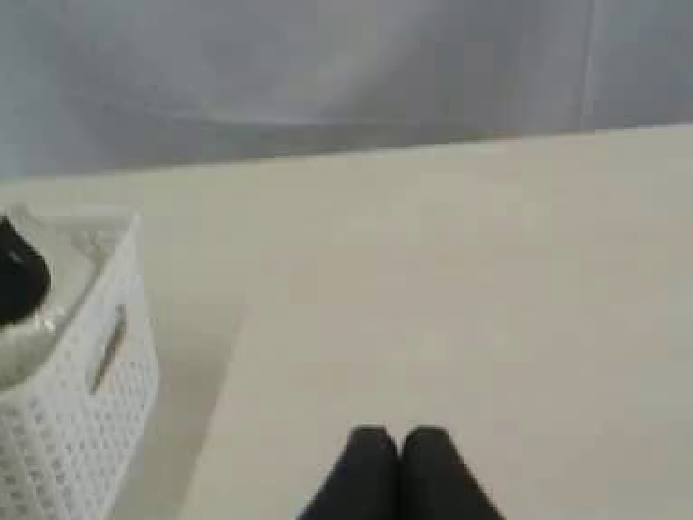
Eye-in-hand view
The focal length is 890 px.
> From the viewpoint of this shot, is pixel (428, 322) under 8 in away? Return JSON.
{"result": false}
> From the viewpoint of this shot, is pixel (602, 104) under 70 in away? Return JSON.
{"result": true}
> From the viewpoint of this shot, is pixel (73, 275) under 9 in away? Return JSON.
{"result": false}
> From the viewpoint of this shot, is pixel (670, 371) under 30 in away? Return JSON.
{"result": true}
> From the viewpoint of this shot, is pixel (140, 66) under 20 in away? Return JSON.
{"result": false}
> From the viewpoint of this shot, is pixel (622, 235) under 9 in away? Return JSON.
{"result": false}
